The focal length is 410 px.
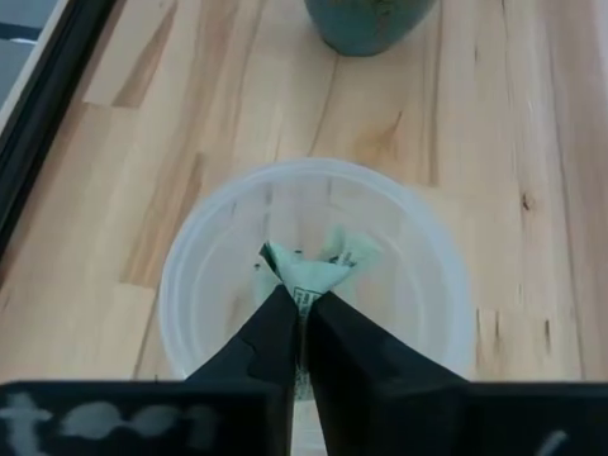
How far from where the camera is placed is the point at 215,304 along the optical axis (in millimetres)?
152

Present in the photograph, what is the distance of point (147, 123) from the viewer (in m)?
0.274

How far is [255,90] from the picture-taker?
291 mm

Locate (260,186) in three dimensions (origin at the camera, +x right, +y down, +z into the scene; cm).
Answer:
(-1.7, -1.6, 15.5)

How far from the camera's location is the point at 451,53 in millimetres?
318

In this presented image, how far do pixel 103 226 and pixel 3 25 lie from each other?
1.612 m

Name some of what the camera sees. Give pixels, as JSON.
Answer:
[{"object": "light green packet", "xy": [321, 267]}]

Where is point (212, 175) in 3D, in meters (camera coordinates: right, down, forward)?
(-0.058, -0.033, 0.255)

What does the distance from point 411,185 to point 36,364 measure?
243 mm

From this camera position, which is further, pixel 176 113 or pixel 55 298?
pixel 176 113

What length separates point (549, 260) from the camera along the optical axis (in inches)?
10.03

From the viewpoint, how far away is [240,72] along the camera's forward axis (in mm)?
296

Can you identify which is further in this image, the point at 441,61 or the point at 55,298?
the point at 441,61

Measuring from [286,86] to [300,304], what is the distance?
0.768 feet

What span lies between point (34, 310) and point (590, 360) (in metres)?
0.306

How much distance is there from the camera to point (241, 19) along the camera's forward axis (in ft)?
1.043

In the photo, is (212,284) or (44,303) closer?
(212,284)

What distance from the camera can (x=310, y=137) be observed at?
27.8 cm
